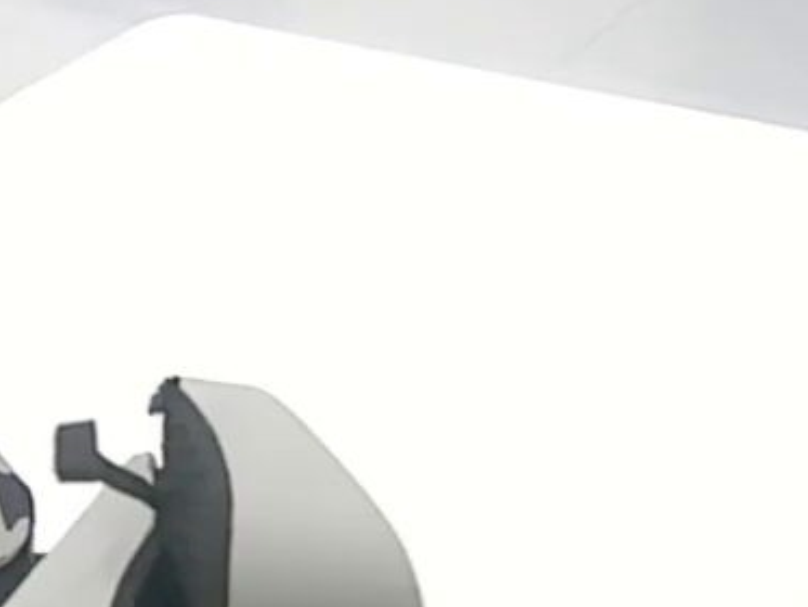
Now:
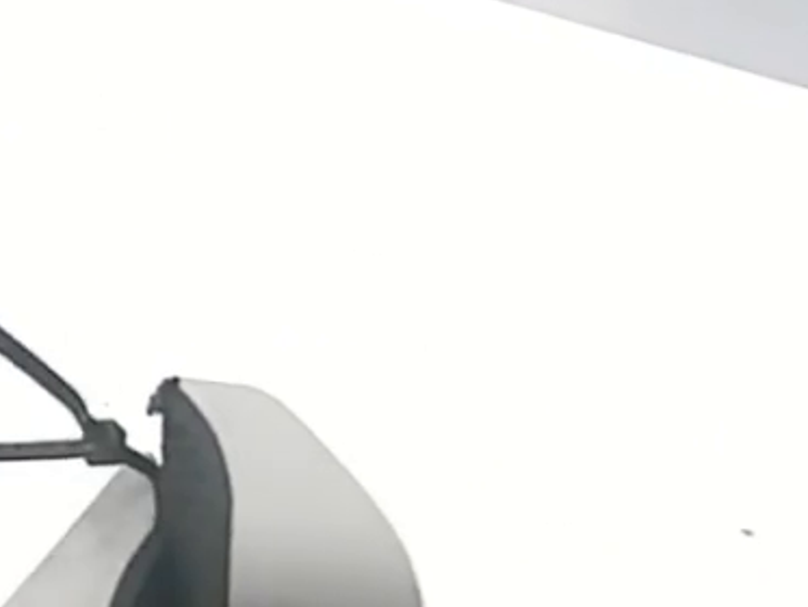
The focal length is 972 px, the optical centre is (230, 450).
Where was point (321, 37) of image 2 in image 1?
[375, 132]
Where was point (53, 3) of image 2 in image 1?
[123, 121]
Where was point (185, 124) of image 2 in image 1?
[251, 225]
